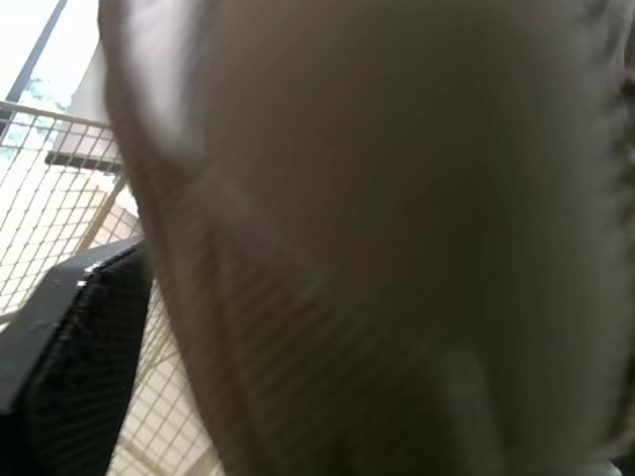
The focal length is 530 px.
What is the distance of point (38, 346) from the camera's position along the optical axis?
0.063 meters

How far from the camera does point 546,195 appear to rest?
6.4 centimetres

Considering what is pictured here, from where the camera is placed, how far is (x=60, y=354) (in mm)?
64

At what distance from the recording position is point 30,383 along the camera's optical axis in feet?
0.196

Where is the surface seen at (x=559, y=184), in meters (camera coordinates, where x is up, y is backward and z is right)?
(0.007, -0.064, 0.029)

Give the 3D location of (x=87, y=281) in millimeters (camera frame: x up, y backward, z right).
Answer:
(-6, -73, -32)

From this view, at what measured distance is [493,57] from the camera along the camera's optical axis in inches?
2.43

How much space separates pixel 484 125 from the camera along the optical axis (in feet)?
0.208

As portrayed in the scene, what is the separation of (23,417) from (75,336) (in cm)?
1.2

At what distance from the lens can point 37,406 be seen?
2.37 inches

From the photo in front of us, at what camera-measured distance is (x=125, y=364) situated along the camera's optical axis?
0.083 m

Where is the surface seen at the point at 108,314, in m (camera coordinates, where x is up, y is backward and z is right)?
(-0.011, -0.076, -0.030)

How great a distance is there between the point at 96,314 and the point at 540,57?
67 millimetres

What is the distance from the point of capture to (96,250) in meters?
0.085
